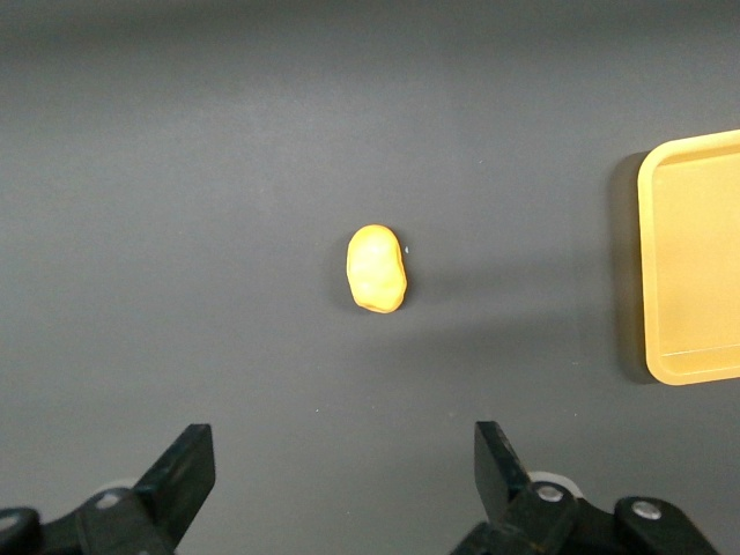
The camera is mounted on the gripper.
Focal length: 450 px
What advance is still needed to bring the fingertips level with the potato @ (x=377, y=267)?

0.286 m

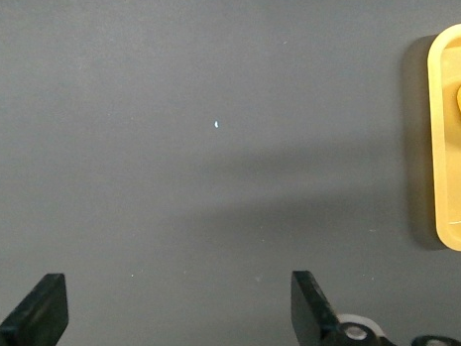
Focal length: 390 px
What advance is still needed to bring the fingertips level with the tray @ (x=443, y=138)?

0.273 m

